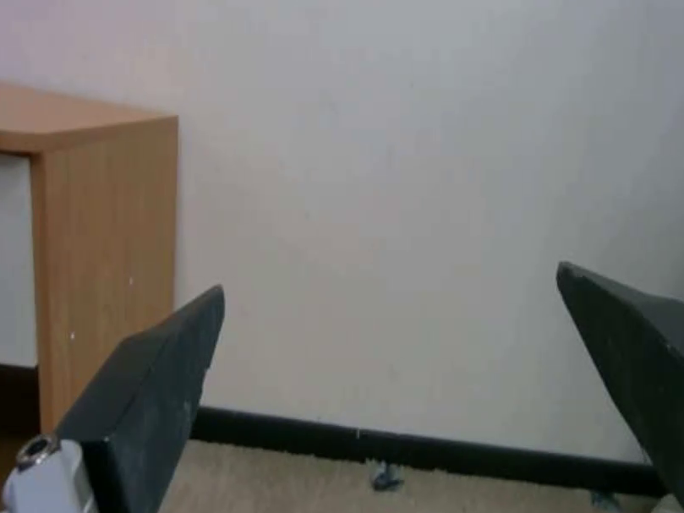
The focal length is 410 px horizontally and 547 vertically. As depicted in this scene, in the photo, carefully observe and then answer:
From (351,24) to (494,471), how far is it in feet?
2.381

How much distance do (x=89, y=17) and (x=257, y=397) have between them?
1.899 ft

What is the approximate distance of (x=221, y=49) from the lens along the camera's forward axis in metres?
0.675

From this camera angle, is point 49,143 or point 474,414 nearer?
point 49,143

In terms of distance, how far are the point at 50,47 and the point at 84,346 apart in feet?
1.363

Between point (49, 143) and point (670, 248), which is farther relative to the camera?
point (670, 248)

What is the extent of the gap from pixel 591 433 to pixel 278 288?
2.405 feet

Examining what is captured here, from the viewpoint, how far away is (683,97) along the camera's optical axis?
0.710 m

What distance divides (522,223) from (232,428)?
0.626 meters

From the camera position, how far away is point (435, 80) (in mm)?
696

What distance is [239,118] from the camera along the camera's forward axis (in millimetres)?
704

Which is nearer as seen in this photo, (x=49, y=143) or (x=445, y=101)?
(x=49, y=143)

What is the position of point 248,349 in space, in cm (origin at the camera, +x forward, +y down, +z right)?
(81.7, 13.7, -18.4)

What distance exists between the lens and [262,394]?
839 millimetres

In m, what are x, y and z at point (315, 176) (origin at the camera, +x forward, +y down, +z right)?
(0.733, -0.107, -0.046)

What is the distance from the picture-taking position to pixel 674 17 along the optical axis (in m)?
0.676

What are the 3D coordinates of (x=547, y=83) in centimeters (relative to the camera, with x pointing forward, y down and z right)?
(70.1, -22.9, 36.2)

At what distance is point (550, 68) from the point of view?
0.694 m

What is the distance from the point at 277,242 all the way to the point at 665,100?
737 mm

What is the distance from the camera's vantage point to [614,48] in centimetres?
68.7

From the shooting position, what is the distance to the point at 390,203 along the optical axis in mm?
750
